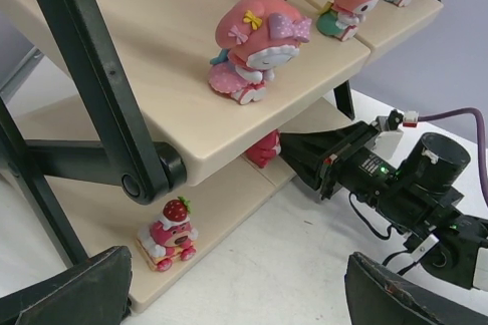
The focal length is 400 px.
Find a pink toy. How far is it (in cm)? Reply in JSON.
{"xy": [262, 33], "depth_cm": 17.7}
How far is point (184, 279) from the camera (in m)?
0.410
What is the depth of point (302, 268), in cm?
47.3
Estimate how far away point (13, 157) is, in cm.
27.0
